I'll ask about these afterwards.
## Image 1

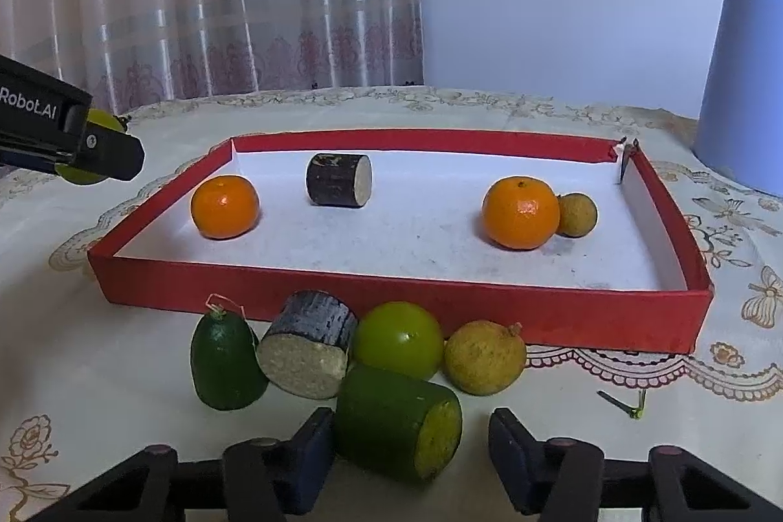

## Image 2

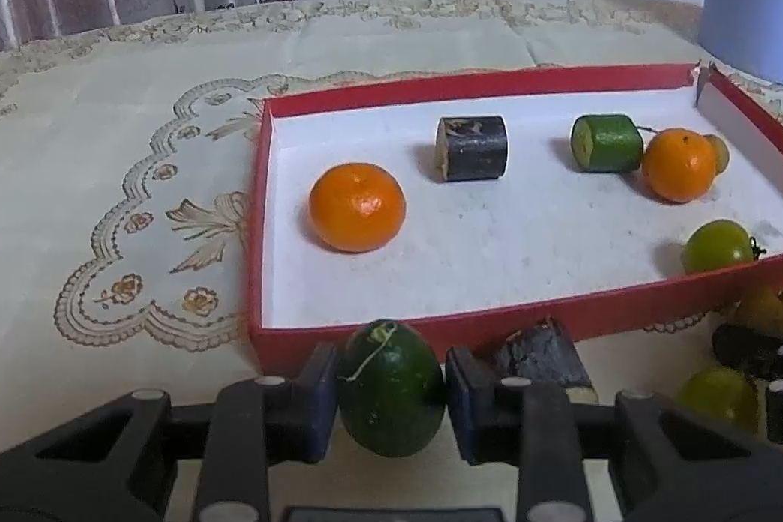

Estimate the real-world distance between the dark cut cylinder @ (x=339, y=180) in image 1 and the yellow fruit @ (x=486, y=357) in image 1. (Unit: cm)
I'd say 16.9 cm.
